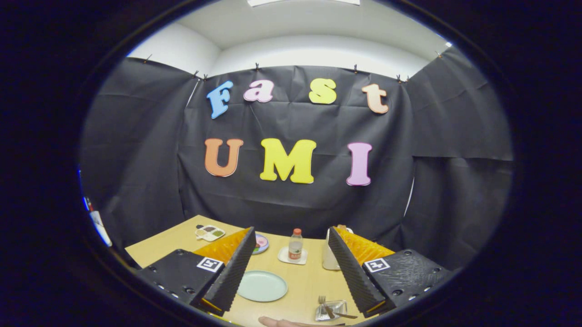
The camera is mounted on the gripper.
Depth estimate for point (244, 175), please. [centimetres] 95
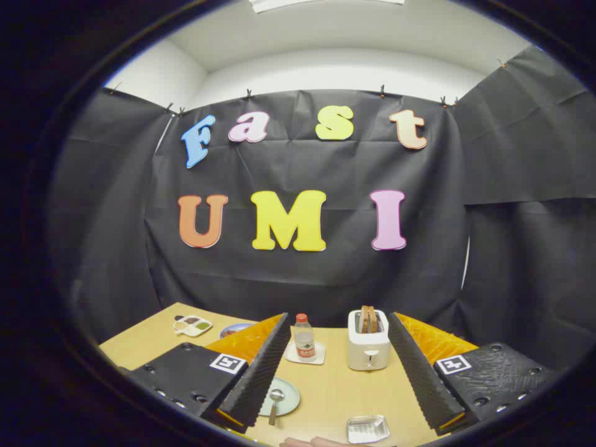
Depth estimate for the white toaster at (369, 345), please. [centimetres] 40
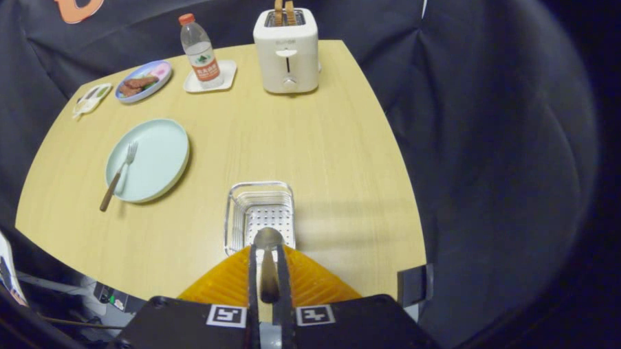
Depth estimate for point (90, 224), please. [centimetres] 27
